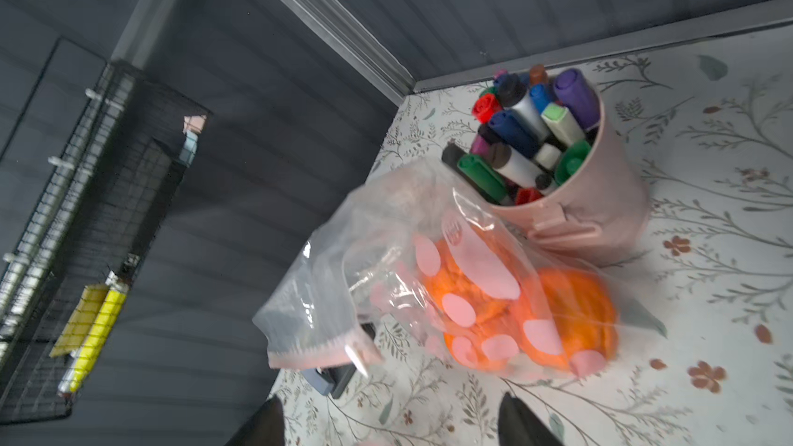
What translation, sideways and vertical only, points the jaws at the pink marker cup seen at (572, 215)? Give it in inches.
Answer:
Right: 4.2 inches, up: 0.6 inches.
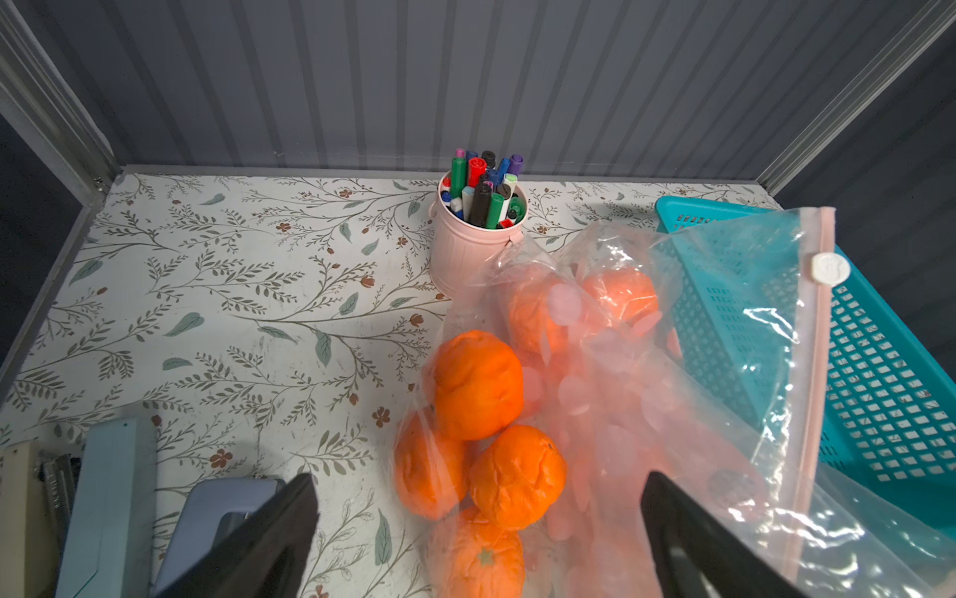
What translation, sideways and vertical only, points the jaws at the white zip slider? Give it in inches.
Answer:
Right: 6.9 inches, up: 1.0 inches.
